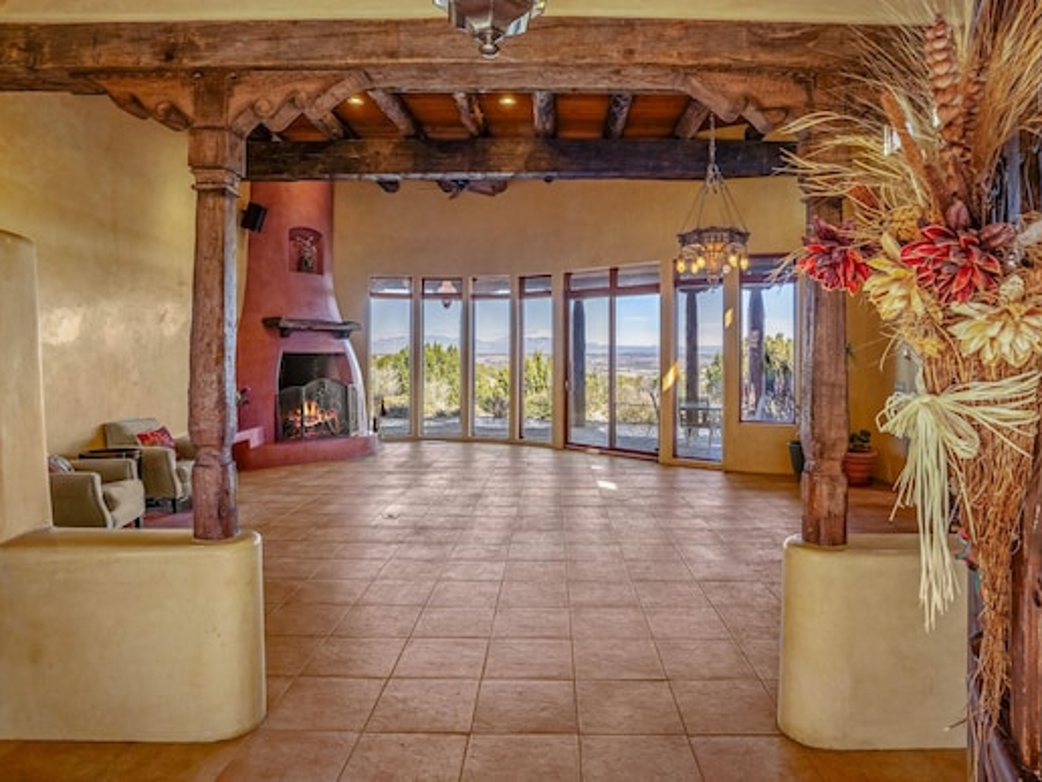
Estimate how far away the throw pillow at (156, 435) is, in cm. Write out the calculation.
Edges: (136, 437), (175, 439)
True span ≈ 37.7 cm
Span in pixels = √((175 − 136)² + (439 − 437)²) = 39 px
Focal length ≈ 660 px
Distance = focal length × true span ÷ span in pixels = 660 × 37.7 ÷ 39 = 638.0 cm
